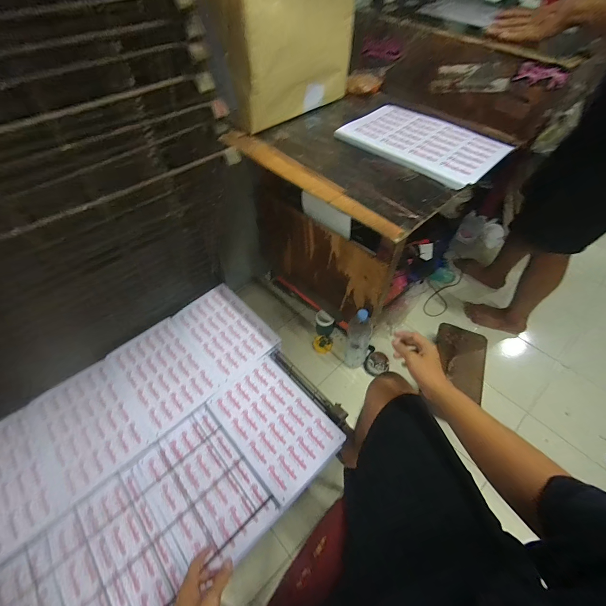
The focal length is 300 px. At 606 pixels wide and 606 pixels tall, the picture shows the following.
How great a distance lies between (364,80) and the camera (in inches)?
34.27

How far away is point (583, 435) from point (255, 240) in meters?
1.414

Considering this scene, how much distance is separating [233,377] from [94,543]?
454mm

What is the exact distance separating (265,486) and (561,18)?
129.1 centimetres

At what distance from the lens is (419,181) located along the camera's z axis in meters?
0.606

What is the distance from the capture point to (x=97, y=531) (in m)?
0.664

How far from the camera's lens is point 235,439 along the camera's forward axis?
76.5 centimetres

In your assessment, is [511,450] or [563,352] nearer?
[511,450]

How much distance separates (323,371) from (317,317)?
216 mm

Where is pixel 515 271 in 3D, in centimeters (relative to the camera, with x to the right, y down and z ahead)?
(94.9, -14.2, 132.9)

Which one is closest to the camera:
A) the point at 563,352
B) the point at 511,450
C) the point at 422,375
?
the point at 511,450

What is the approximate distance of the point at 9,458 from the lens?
2.410 feet

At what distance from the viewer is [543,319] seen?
1217mm

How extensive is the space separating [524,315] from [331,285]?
0.850 m

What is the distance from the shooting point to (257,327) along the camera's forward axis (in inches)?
37.83

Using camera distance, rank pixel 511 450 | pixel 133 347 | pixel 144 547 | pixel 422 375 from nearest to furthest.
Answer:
pixel 511 450, pixel 422 375, pixel 144 547, pixel 133 347

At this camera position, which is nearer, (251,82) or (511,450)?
(511,450)

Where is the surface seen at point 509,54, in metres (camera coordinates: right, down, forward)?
(0.446, -0.537, 0.641)

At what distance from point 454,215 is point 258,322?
1147mm

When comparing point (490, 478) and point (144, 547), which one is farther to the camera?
point (144, 547)

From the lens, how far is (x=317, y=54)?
2.393ft

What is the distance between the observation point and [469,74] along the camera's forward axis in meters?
0.739

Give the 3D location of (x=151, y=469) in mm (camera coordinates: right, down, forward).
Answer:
(-377, 414, 737)
